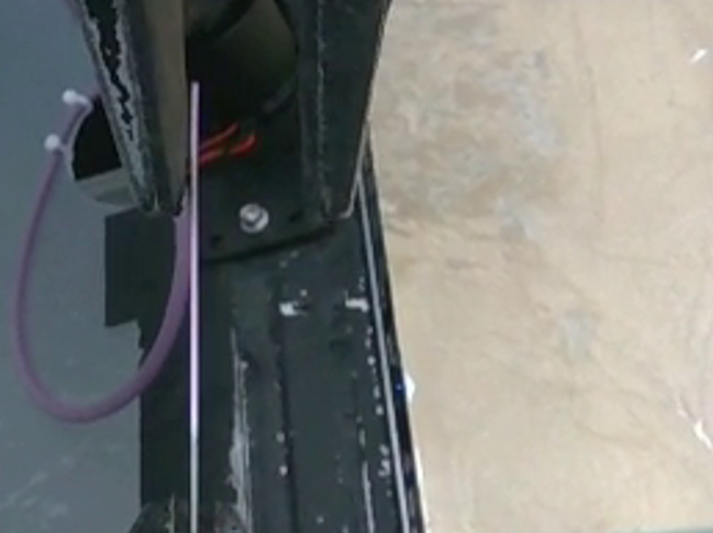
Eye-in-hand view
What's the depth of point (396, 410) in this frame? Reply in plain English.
Measured from the camera, point (396, 410) is 44.3 centimeters away.
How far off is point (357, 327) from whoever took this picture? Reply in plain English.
The depth of point (357, 327) is 46.8 centimeters.
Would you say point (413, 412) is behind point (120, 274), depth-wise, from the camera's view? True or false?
False
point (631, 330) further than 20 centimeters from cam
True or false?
True
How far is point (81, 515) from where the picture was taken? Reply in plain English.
From the viewpoint of this photo, point (81, 515) is 45.7 centimeters away.
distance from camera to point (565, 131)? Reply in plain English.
The distance from the camera to point (565, 131) is 48.8 centimeters.
